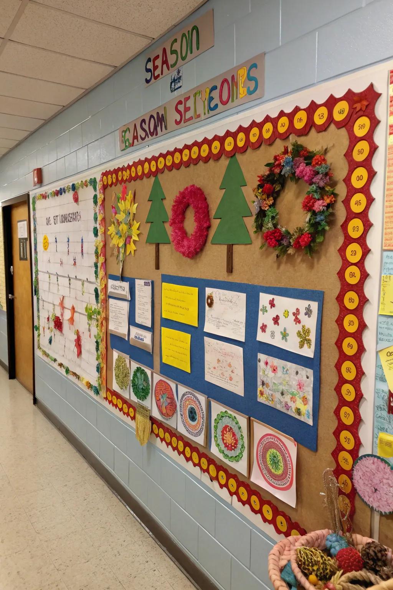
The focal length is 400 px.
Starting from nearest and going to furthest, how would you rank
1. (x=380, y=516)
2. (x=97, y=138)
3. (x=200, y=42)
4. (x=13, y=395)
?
(x=380, y=516), (x=200, y=42), (x=97, y=138), (x=13, y=395)

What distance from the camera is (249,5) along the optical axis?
4.63 feet

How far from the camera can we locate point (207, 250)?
1.69 metres

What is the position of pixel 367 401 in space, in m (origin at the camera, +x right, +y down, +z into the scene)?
(0.48, 0.30, 1.12)

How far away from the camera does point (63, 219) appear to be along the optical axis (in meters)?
3.14

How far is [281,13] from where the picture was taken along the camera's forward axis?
1.30 metres

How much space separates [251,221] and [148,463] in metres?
1.52

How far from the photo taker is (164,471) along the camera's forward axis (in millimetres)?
2100

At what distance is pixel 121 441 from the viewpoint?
252 centimetres

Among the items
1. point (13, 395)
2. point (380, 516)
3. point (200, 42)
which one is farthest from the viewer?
point (13, 395)

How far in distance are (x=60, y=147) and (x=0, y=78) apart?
72 centimetres

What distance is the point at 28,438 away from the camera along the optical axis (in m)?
3.43

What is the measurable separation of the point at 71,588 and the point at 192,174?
1997 mm

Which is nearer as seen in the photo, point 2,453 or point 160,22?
point 160,22

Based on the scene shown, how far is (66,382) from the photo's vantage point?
334 cm

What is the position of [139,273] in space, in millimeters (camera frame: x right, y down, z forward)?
(-312, -117, 2189)

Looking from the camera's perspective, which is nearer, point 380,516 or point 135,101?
point 380,516

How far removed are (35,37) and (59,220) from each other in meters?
1.45

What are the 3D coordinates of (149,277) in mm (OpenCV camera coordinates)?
(-250, -94, 2104)

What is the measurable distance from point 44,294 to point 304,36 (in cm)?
312

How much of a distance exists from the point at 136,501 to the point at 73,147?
8.07 ft

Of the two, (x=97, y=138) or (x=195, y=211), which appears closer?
(x=195, y=211)

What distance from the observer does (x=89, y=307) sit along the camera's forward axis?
2.78m
